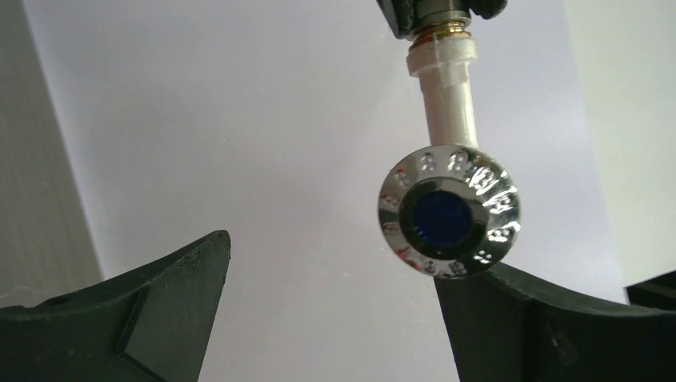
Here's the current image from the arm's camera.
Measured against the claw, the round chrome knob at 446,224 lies right.
